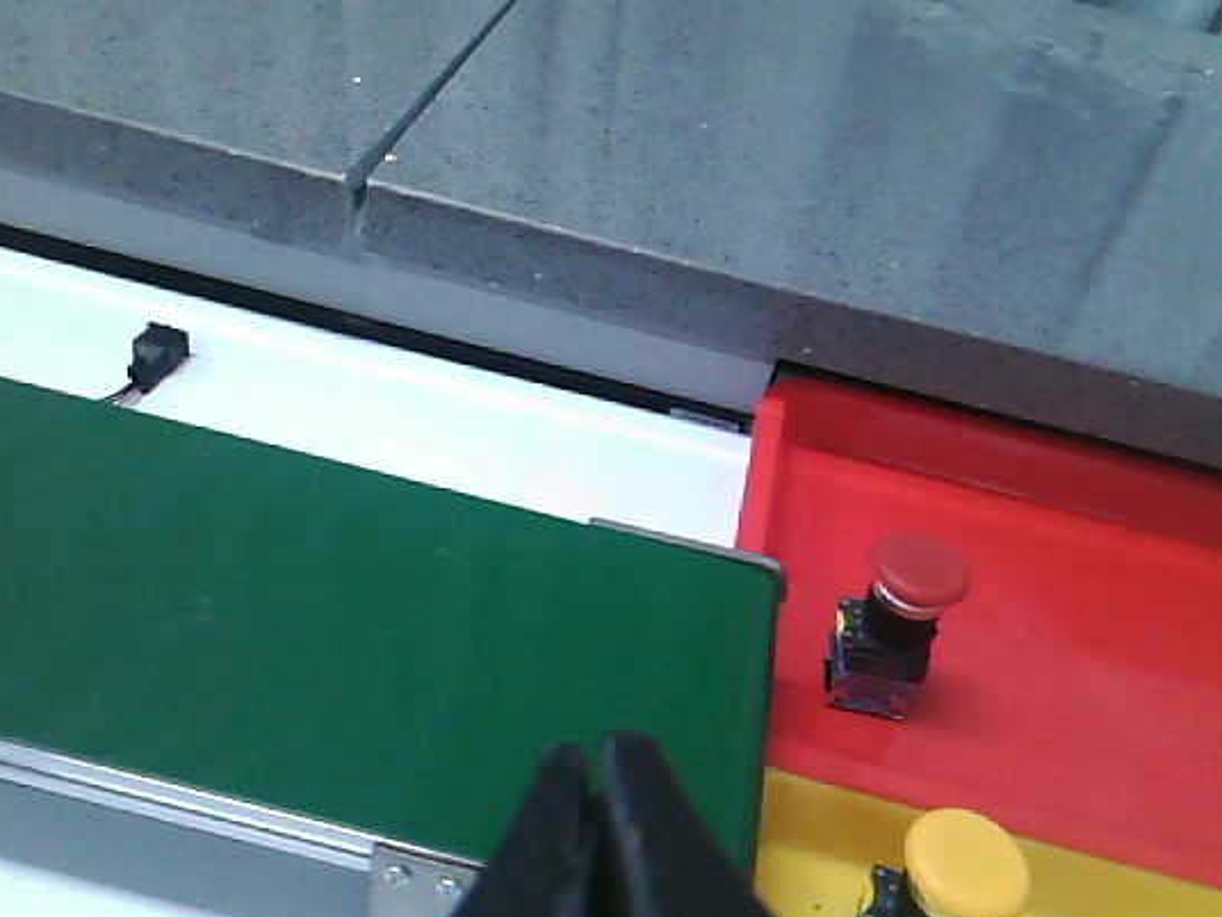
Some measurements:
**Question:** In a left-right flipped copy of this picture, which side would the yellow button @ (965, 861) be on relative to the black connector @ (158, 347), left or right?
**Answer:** Left

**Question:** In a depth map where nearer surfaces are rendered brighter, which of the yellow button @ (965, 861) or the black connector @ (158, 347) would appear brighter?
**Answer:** The yellow button

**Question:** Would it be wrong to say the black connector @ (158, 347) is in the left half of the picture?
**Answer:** No

